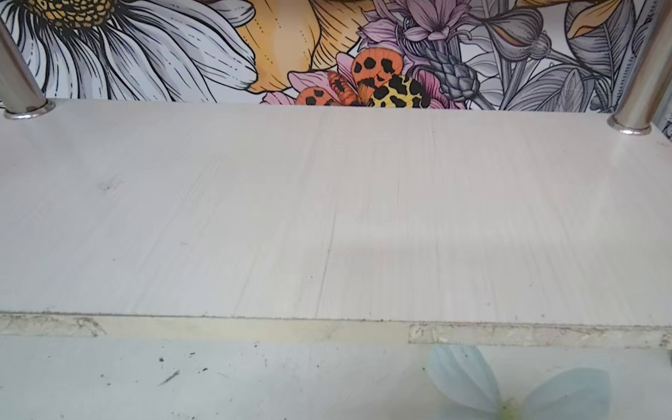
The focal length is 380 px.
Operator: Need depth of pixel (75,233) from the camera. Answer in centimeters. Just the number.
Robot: 22
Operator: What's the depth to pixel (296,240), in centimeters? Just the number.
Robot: 20
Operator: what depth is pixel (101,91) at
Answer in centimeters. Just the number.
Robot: 47
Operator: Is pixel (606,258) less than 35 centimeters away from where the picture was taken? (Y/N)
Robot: Y
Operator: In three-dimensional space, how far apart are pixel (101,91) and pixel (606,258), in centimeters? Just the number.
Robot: 50
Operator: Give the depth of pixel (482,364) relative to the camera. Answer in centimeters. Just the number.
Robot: 20
